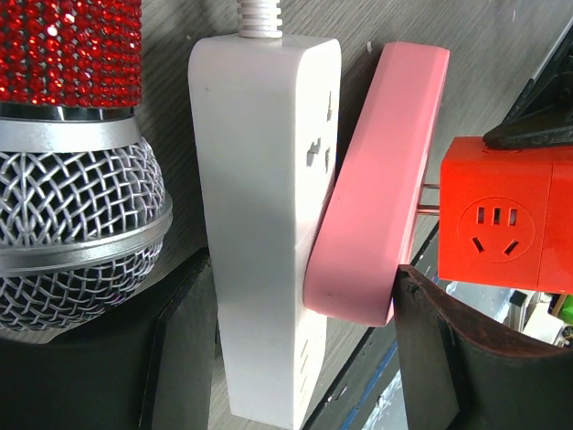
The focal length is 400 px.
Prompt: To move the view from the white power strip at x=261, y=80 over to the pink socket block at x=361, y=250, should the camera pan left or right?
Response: right

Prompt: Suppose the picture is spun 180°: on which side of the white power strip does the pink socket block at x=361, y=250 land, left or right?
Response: left

